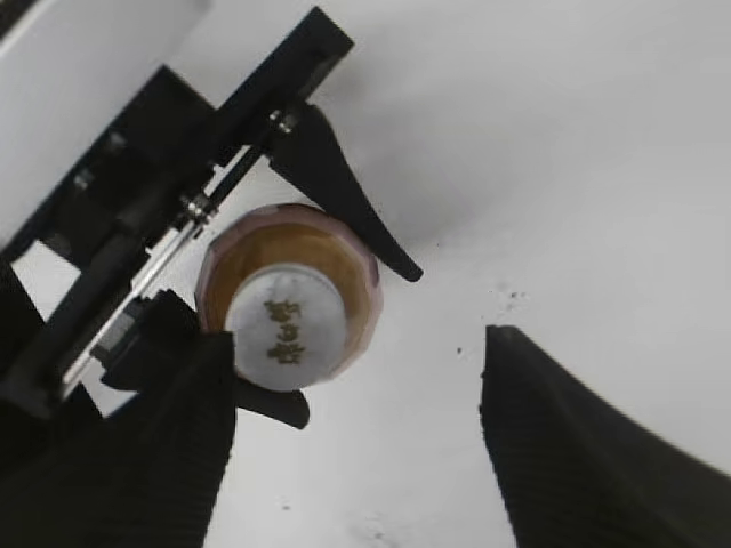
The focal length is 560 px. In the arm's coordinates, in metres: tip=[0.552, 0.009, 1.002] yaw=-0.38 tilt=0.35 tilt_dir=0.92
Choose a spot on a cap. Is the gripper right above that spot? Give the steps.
Cap: pixel (288, 328)
Where the gripper would land: (345, 324)
Error right in the image ≈ -0.015 m
Error up in the image ≈ 0.009 m
Image right, in the arm's axes = (cos(yaw), sin(yaw)) = (cos(-0.38), sin(-0.38)) = (0.929, -0.371)
Image up, in the arm's axes = (-sin(yaw), cos(yaw)) = (0.371, 0.929)
Move = error right · image right + error up · image up = -0.015 · (0.929, -0.371) + 0.009 · (0.371, 0.929) = (-0.011, 0.014) m
New position = tip + move = (0.552, 0.009) + (-0.011, 0.014) = (0.541, 0.023) m
Distance to move = √((-0.011)² + 0.014²) = 0.018 m
Lined up (within 0.02 m)? 0.018 < 0.02, so yes
